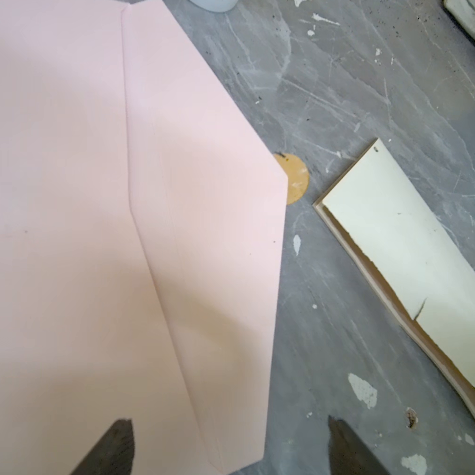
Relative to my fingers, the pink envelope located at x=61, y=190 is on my left.
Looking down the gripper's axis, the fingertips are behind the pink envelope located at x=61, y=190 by 7cm.
